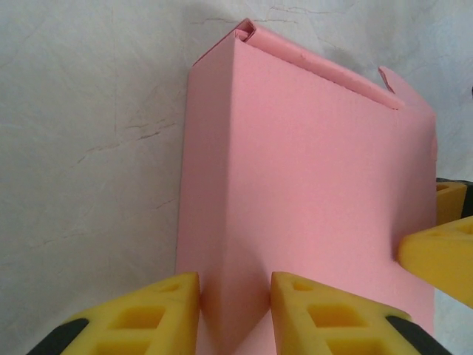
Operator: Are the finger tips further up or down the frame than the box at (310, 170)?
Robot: The finger tips are further down in the frame.
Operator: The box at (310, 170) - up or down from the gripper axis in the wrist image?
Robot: Up, in its own frame.
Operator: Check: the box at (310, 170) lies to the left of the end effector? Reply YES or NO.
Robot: NO
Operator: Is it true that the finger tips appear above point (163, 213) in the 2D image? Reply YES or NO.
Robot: NO.
